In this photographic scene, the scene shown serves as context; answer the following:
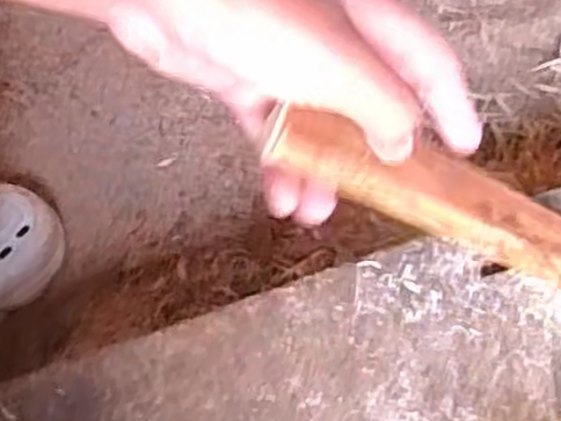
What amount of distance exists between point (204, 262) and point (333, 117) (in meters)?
0.319

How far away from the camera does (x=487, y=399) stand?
1.492ft

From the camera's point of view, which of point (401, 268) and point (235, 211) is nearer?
point (401, 268)

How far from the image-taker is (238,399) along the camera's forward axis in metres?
0.448

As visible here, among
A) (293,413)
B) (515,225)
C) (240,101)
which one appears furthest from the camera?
(293,413)

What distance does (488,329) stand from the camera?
46.5 centimetres

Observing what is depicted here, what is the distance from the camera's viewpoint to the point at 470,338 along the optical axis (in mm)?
463

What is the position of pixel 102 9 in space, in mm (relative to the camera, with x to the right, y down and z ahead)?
(-60, -68, 289)

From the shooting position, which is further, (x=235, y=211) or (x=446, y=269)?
(x=235, y=211)

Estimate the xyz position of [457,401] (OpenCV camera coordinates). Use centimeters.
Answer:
(9.3, 10.1, 45.4)

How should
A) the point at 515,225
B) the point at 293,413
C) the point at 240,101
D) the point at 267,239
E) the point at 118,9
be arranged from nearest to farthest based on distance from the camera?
the point at 118,9, the point at 240,101, the point at 515,225, the point at 293,413, the point at 267,239

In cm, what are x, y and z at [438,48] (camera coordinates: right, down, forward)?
(6.3, -6.5, 34.5)

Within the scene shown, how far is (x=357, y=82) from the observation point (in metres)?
0.292

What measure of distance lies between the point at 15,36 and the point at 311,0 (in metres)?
0.516

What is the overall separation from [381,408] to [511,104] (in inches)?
12.47

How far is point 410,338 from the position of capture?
46.2 cm

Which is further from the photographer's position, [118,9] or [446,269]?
[446,269]

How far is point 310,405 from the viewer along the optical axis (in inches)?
17.73

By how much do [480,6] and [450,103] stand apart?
0.384 meters

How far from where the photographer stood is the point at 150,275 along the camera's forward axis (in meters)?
0.631

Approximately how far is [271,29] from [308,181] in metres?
0.073

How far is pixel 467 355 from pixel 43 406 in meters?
0.225

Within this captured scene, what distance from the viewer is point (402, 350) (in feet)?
1.507
